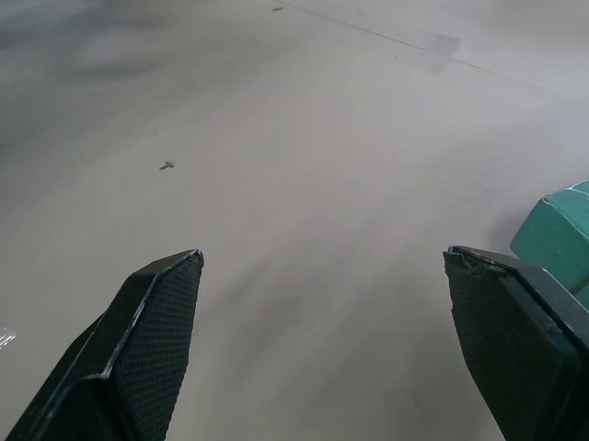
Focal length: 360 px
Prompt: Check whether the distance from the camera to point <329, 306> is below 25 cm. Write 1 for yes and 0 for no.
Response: 1

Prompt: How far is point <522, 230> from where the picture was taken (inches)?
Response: 5.7 in.

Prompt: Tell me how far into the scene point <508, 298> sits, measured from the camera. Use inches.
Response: 2.7 in.

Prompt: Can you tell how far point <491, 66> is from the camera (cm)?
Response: 25.2 cm.

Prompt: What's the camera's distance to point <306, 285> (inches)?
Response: 6.3 in.

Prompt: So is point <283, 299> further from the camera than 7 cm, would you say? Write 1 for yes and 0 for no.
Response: 1

